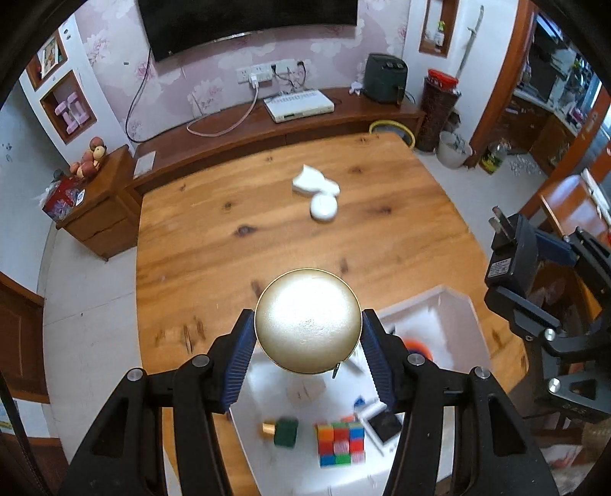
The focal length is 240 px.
camera depth of the point at column 434, row 364: 7.0 cm.
camera depth of the point at column 335, row 106: 109.3 cm.
camera depth of the point at column 409, row 143: 107.3 cm.
camera depth of the point at column 503, row 303: 9.3 cm.
camera depth of the point at column 337, row 127: 108.9 cm.
camera depth of the point at column 165, row 123: 104.6 cm.
depth of the point at column 429, row 333: 30.7 cm.
